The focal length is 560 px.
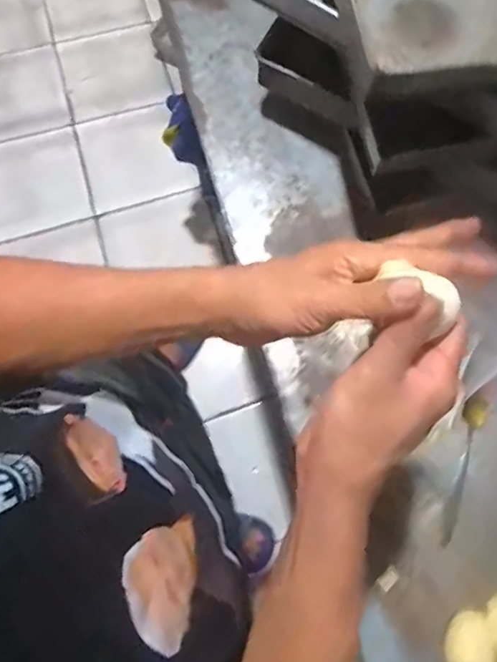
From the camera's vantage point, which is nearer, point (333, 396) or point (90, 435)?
point (333, 396)

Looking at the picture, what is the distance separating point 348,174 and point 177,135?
47.4 centimetres

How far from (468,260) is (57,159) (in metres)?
1.475

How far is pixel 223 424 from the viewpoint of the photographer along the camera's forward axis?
1478 millimetres

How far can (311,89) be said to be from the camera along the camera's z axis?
681 millimetres

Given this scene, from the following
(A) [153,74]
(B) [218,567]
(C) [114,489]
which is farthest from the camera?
(A) [153,74]

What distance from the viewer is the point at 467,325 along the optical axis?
736mm

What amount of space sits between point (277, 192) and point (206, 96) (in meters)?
0.185

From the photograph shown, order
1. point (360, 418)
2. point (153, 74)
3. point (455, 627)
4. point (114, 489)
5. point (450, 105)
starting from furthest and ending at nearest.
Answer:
point (153, 74) > point (455, 627) > point (450, 105) > point (114, 489) > point (360, 418)

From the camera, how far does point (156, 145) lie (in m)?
1.663

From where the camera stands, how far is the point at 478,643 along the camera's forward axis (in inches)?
25.99

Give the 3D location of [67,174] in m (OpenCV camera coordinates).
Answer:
(-0.509, -0.457, 1.574)

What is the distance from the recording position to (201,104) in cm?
77.4

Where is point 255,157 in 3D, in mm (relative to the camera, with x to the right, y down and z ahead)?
(11, -249, 751)

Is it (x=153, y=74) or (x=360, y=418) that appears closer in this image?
(x=360, y=418)

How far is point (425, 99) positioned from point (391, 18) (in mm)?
100

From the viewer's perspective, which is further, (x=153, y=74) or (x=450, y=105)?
(x=153, y=74)

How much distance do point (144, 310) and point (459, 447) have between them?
0.491 m

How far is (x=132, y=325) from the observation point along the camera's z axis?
0.370 metres

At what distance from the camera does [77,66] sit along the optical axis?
1643mm

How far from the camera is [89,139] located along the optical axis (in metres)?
1.647

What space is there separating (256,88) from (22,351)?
563mm

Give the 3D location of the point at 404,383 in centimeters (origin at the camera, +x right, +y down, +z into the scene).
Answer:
(9.3, 2.7, 33.2)
